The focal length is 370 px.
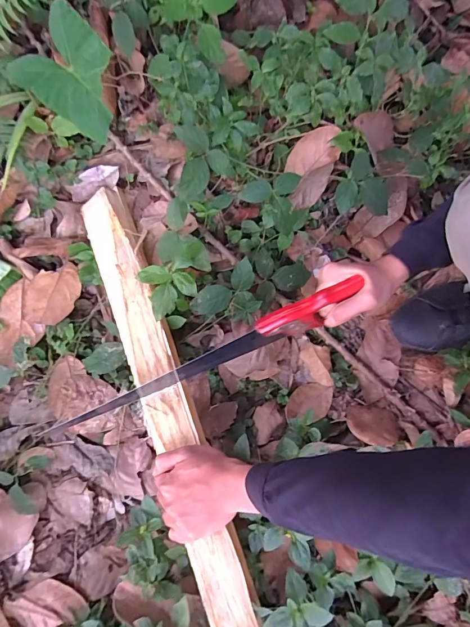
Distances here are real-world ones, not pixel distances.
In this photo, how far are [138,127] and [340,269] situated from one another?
0.431 m

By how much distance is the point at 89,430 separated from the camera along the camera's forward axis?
0.564 m

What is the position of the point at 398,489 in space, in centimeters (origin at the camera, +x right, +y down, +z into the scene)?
(11.1, 11.9, 25.3)

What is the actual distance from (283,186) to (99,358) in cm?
37.2

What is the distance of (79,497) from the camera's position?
54.9cm

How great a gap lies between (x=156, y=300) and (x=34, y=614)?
45.4 centimetres

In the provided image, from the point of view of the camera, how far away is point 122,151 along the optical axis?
2.024ft

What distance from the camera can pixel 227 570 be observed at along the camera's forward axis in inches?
17.24

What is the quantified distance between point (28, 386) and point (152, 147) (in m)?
0.432

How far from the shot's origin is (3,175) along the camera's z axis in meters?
0.612

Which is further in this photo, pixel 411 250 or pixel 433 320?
pixel 433 320

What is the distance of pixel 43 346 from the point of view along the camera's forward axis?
0.604 m

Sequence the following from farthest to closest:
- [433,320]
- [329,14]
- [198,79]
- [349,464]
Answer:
[329,14], [433,320], [198,79], [349,464]

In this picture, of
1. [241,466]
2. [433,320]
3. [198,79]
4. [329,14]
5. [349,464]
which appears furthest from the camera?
[329,14]

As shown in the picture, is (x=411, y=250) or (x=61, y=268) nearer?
(x=411, y=250)

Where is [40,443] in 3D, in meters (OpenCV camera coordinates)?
(-0.292, 0.195, 0.562)

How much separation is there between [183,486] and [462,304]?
47.1 cm

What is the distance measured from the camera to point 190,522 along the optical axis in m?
0.435

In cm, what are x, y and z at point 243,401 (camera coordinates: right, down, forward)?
(1.3, 13.4, 57.2)

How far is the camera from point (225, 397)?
0.581 meters

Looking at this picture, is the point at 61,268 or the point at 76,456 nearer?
the point at 76,456

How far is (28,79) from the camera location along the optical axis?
411 millimetres

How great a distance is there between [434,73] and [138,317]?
525 millimetres
